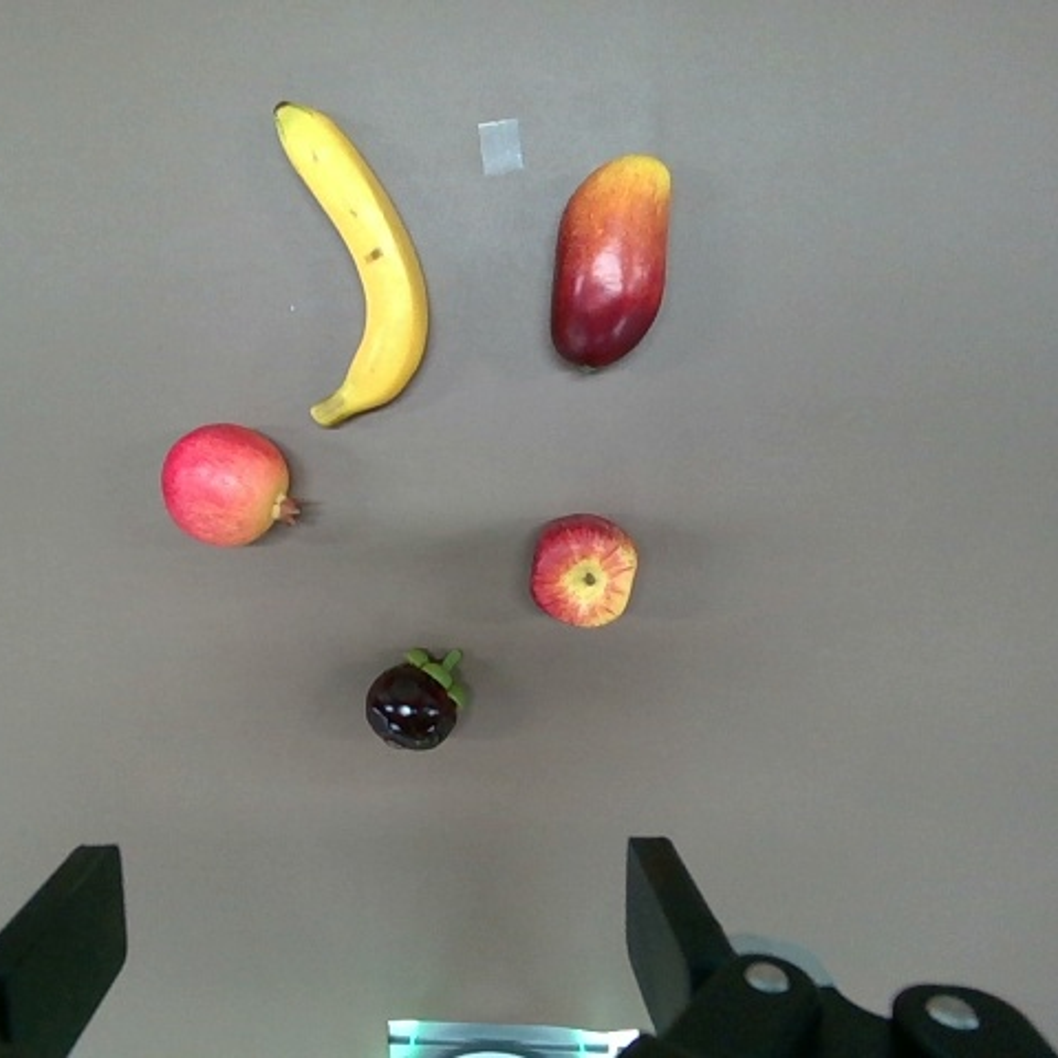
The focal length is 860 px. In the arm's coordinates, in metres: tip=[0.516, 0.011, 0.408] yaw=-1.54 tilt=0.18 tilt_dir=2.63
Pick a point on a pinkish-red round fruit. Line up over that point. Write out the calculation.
Pinkish-red round fruit: pixel (223, 472)
Where the gripper would land: (477, 480)
Gap right in the picture: about -0.149 m
Gap up in the picture: about 0.017 m
Picture right, in the arm's axes = (cos(yaw), sin(yaw)) = (cos(-1.54), sin(-1.54)) = (0.031, -1.000)
Picture up, in the arm's axes = (-sin(yaw), cos(yaw)) = (1.000, 0.031)
Move = gap right * picture right + gap up * picture up = -0.149 * (0.031, -1.000) + 0.017 * (1.000, 0.031) = (0.012, 0.150) m
Goal = tip + move = (0.516, 0.011) + (0.012, 0.150) = (0.528, 0.161) m
Length of the move = sqrt(0.012^2 + 0.150^2) = 0.150 m
Lined up already (within 0.02 m)? 0.150 >= 0.02, so no
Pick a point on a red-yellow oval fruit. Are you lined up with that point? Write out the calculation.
Red-yellow oval fruit: pixel (611, 247)
Where the gripper would land: (477, 480)
Gap right in the picture: about 0.077 m
Gap up in the picture: about 0.140 m
Picture right, in the arm's axes = (cos(yaw), sin(yaw)) = (cos(-1.54), sin(-1.54)) = (0.031, -1.000)
Picture up, in the arm's axes = (-sin(yaw), cos(yaw)) = (1.000, 0.031)
Move = gap right * picture right + gap up * picture up = 0.077 * (0.031, -1.000) + 0.140 * (1.000, 0.031) = (0.142, -0.073) m
Goal = tip + move = (0.516, 0.011) + (0.142, -0.073) = (0.658, -0.062) m
Length of the move = sqrt(0.142^2 + (-0.073)^2) = 0.160 m
Lined up (within 0.02 m)? 0.160 >= 0.02, so no
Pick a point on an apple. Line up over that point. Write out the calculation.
Apple: pixel (587, 556)
Where the gripper would land: (477, 480)
Gap right in the picture: about 0.068 m
Gap up in the picture: about -0.036 m
Picture right, in the arm's axes = (cos(yaw), sin(yaw)) = (cos(-1.54), sin(-1.54)) = (0.031, -1.000)
Picture up, in the arm's axes = (-sin(yaw), cos(yaw)) = (1.000, 0.031)
Move = gap right * picture right + gap up * picture up = 0.068 * (0.031, -1.000) + (-0.036) * (1.000, 0.031) = (-0.034, -0.069) m
Goal = tip + move = (0.516, 0.011) + (-0.034, -0.069) = (0.482, -0.058) m
Length of the move = sqrt((-0.034)^2 + (-0.069)^2) = 0.077 m
Lined up already (within 0.02 m)? 0.077 >= 0.02, so no
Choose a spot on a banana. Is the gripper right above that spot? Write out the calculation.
Banana: pixel (331, 166)
Where the gripper would land: (477, 480)
Gap right in the picture: about -0.081 m
Gap up in the picture: about 0.191 m
Picture right, in the arm's axes = (cos(yaw), sin(yaw)) = (cos(-1.54), sin(-1.54)) = (0.031, -1.000)
Picture up, in the arm's axes = (-sin(yaw), cos(yaw)) = (1.000, 0.031)
Move = gap right * picture right + gap up * picture up = -0.081 * (0.031, -1.000) + 0.191 * (1.000, 0.031) = (0.188, 0.087) m
Goal = tip + move = (0.516, 0.011) + (0.188, 0.087) = (0.704, 0.098) m
Length of the move = sqrt(0.188^2 + 0.087^2) = 0.207 m
Lined up (within 0.02 m)? 0.207 >= 0.02, so no
